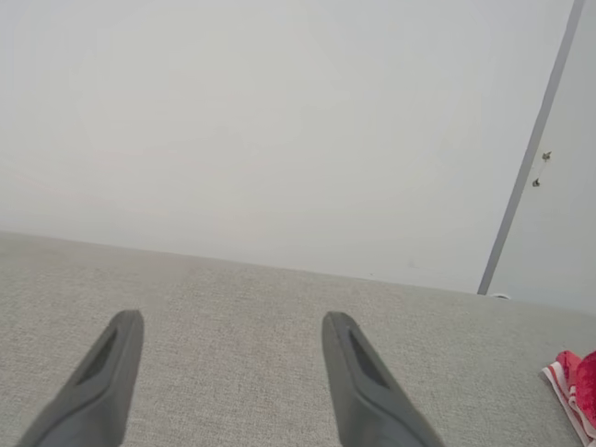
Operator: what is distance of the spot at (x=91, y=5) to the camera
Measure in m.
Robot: I'd say 0.557 m.
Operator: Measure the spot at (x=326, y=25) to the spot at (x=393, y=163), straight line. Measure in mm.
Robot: I get 197 mm.
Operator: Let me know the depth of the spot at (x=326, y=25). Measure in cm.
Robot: Estimated at 57.4 cm.
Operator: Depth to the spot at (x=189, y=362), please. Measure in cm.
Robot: Roughly 31.0 cm.
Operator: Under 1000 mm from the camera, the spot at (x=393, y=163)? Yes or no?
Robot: yes
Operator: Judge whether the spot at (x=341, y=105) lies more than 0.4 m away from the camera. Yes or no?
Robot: yes
